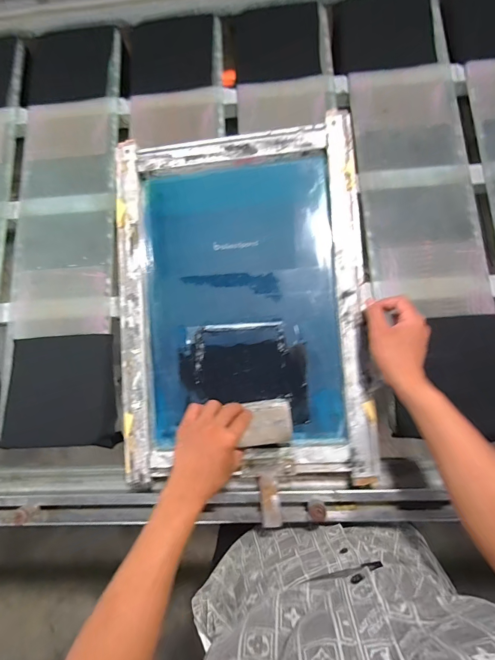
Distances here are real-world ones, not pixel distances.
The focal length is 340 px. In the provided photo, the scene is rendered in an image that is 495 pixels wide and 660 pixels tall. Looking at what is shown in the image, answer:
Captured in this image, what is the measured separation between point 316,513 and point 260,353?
247mm

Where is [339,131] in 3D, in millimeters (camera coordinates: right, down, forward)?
(141, -306, 523)

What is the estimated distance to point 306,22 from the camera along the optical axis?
68.4cm

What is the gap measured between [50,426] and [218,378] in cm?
30.9

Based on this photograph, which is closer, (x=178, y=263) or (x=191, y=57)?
(x=178, y=263)

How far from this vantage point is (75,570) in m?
1.174

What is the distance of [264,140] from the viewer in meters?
0.539

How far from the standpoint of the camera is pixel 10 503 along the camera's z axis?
54.2cm

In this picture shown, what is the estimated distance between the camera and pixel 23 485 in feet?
1.869

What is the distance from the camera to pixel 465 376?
0.615m

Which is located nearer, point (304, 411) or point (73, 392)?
point (304, 411)

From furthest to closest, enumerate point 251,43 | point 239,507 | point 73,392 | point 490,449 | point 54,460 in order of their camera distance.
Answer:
point 54,460, point 251,43, point 73,392, point 239,507, point 490,449

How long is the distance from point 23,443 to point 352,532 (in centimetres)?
55.7

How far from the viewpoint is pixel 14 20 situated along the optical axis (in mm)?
754

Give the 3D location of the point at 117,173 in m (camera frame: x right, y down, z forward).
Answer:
(-0.216, -0.261, 0.568)

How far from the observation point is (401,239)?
0.595m

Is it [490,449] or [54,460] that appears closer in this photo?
[490,449]

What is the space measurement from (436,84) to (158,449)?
815mm

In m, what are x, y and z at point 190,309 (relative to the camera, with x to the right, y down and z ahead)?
(-0.095, -0.035, 0.570)

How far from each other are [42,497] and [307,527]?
424 millimetres

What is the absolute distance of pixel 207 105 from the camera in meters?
0.680

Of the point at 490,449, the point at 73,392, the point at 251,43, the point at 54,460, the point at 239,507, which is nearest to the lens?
the point at 490,449

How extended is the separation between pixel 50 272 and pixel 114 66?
455 mm
